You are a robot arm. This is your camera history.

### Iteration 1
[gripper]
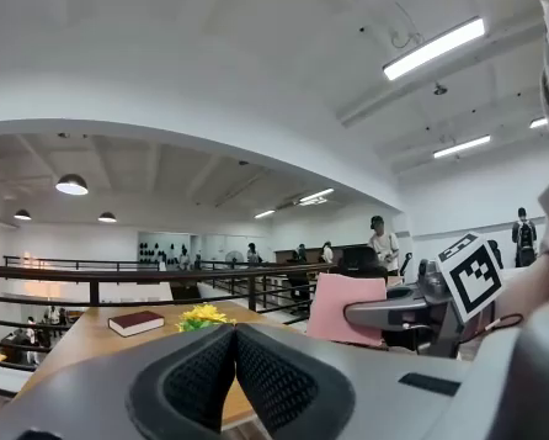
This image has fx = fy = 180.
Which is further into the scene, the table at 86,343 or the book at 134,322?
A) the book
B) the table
A) the book

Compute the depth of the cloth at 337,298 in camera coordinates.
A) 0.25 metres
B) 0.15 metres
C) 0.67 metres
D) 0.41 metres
A) 0.25 metres

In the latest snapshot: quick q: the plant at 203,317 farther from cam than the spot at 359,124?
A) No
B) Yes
A) No

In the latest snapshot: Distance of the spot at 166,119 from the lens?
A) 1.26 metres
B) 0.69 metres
A) 1.26 metres


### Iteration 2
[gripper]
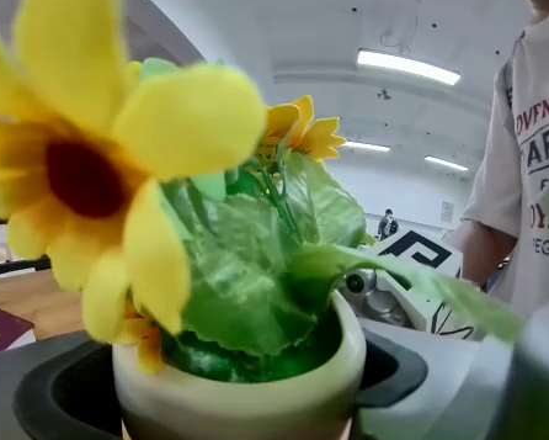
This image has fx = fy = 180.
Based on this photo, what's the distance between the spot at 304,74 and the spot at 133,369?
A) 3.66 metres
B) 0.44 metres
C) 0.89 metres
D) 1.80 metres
A) 3.66 metres

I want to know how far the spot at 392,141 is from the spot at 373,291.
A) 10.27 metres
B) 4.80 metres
B) 4.80 metres

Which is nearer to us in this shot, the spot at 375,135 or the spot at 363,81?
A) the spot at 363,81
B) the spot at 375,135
A) the spot at 363,81

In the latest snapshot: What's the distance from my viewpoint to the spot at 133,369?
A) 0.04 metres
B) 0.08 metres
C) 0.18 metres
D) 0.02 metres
A) 0.04 metres

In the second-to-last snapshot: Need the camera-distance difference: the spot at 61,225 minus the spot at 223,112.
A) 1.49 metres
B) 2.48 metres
A) 1.49 metres

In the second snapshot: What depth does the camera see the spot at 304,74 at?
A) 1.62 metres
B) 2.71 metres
B) 2.71 metres

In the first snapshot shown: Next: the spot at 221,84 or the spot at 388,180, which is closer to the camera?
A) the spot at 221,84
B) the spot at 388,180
A) the spot at 221,84

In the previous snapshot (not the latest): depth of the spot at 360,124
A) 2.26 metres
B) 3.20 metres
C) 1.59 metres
B) 3.20 metres

